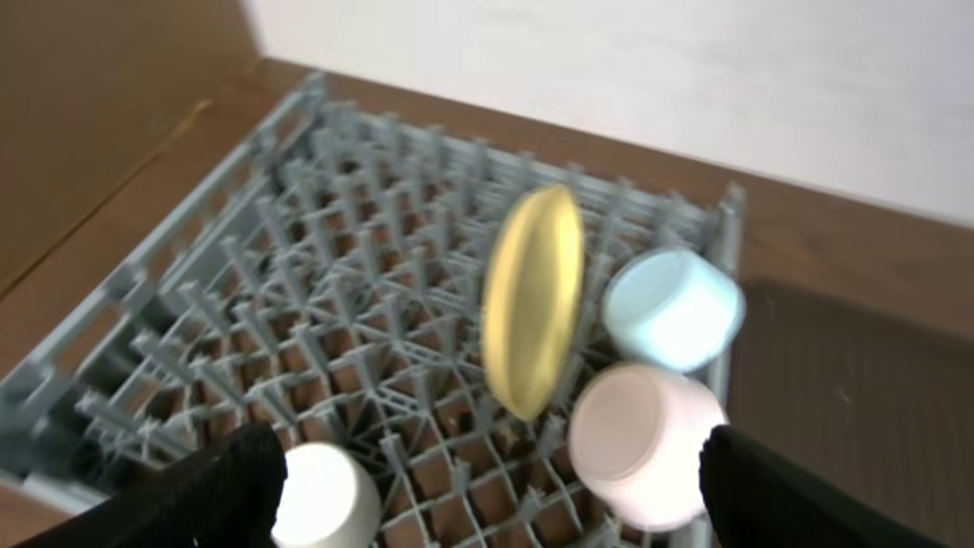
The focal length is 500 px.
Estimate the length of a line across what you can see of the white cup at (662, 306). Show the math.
Real span ≈ 10.9 cm
Opposite edges: (618, 274), (721, 350)
Span in the image = √((721 - 618)² + (350 - 274)²) = 128 px
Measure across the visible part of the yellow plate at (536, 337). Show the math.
Real span ≈ 16.5 cm
Opposite edges: (510, 412), (551, 186)
Span in the image = √((551 - 510)² + (412 - 186)²) = 230 px
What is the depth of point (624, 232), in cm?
56.3
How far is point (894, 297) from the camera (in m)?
0.54
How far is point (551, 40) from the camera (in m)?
0.60
